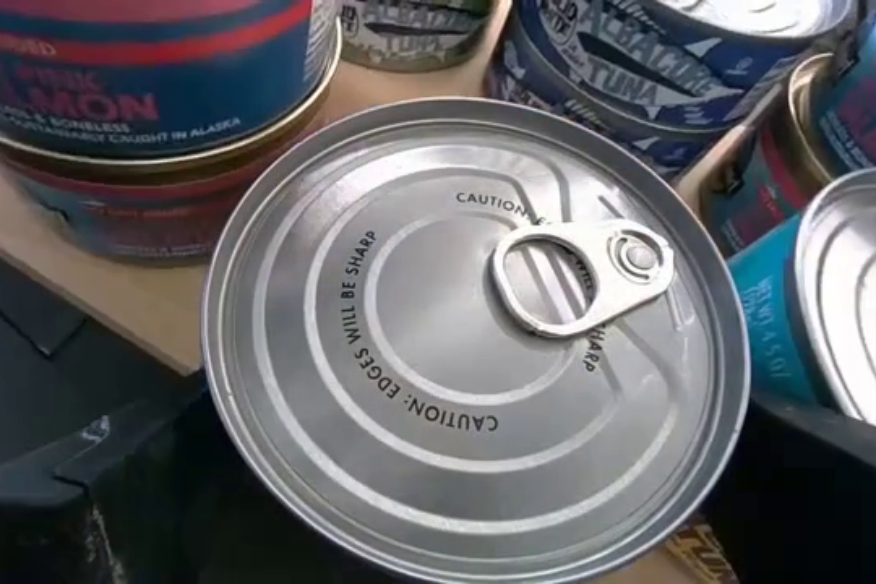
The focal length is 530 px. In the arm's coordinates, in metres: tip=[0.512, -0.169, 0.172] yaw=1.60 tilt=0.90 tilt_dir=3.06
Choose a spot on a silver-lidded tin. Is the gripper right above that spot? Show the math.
Silver-lidded tin: at (469, 343)
Spot straight below the gripper: (471, 381)
Offset right in the picture ≈ -0.007 m
Offset up in the picture ≈ -0.005 m (measured parallel to the ground, though from here the point appears above the landing spot)
Picture right, in the arm's axes = (cos(yaw), sin(yaw)) = (cos(1.60), sin(1.60)) = (-0.029, 1.000)
Picture up, in the arm's axes = (-sin(yaw), cos(yaw)) = (-1.000, -0.029)
Move = offset right * picture right + offset up * picture up = -0.007 * (-0.029, 1.000) + (-0.005) * (-1.000, -0.029) = (0.005, -0.007) m
Goal = tip + move = (0.512, -0.169) + (0.005, -0.007) = (0.517, -0.176) m
Distance to move = sqrt(0.005^2 + (-0.007)^2) = 0.009 m
Lined up (within 0.02 m)? 0.009 < 0.02, so yes
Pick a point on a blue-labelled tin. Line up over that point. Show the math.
Blue-labelled tin: at (875, 309)
Spot straight below the gripper: (471, 381)
Offset right in the picture ≈ 0.068 m
Offset up in the picture ≈ 0.007 m
Picture right, in the arm's axes = (cos(yaw), sin(yaw)) = (cos(1.60), sin(1.60)) = (-0.029, 1.000)
Picture up, in the arm's axes = (-sin(yaw), cos(yaw)) = (-1.000, -0.029)
Move = offset right * picture right + offset up * picture up = 0.068 * (-0.029, 1.000) + 0.007 * (-1.000, -0.029) = (-0.009, 0.068) m
Goal = tip + move = (0.512, -0.169) + (-0.009, 0.068) = (0.503, -0.101) m
Distance to move = sqrt((-0.009)^2 + 0.068^2) = 0.069 m
Lined up already (within 0.02 m)? 0.069 >= 0.02, so no
